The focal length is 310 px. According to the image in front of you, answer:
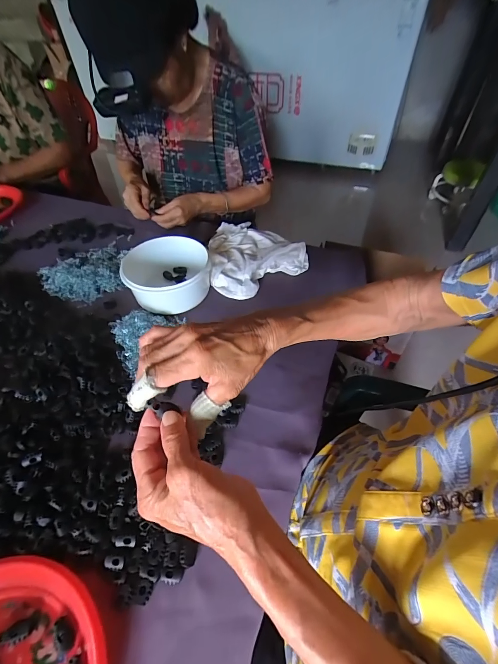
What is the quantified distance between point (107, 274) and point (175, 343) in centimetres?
47.2

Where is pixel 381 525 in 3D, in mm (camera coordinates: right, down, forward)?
(119, 174, 278)

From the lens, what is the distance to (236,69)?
67.0 centimetres

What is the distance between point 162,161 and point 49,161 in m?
0.551

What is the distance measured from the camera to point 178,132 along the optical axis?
0.737 m

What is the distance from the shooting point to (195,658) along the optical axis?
0.295 meters

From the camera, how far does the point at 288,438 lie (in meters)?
0.428

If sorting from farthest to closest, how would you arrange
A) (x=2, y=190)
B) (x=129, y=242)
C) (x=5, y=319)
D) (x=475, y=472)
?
1. (x=2, y=190)
2. (x=129, y=242)
3. (x=5, y=319)
4. (x=475, y=472)

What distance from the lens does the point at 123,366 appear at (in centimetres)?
49.1

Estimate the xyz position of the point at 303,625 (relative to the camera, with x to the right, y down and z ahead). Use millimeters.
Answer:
(36, 194, 204)

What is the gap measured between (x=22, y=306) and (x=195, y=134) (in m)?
0.544

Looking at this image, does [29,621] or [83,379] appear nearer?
[29,621]

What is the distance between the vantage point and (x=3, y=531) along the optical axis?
0.349m

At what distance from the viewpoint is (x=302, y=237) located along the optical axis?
236.8 cm

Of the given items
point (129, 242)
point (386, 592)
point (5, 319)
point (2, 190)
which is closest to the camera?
point (386, 592)

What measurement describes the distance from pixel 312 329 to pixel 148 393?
6.53 inches

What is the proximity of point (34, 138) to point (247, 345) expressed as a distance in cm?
119.9

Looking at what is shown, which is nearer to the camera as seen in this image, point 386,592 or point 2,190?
point 386,592

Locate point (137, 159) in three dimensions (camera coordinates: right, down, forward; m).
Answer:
(-0.322, -0.495, 0.890)

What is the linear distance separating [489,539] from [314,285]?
542 mm

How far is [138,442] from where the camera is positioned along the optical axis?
253mm

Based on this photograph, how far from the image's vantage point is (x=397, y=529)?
26.7 cm

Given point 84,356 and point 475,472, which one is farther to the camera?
point 84,356
